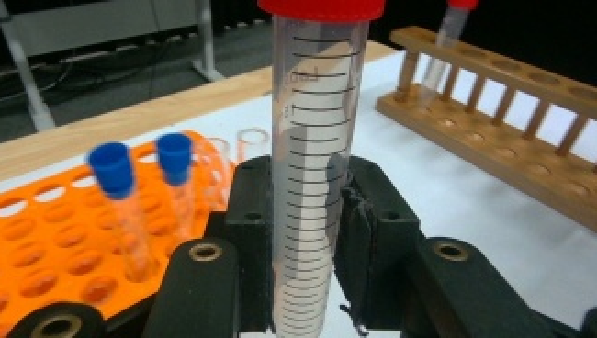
What is the depth value of the surface at (285, 138)?
A) 7 cm
B) 4 cm
A
So how far is the surface at (540, 256) from the surface at (285, 138)?
A) 29 cm
B) 15 cm
A
I'm trying to figure out if the surface at (83, 292) or the surface at (540, 256) is closer to the camera. Which?
A) the surface at (83, 292)
B) the surface at (540, 256)
A
Report the depth value at the surface at (480, 219).
A) 32 cm
B) 82 cm
C) 51 cm
A
The surface at (412, 35) or the surface at (96, 265), farther from camera?
A) the surface at (412, 35)
B) the surface at (96, 265)
A
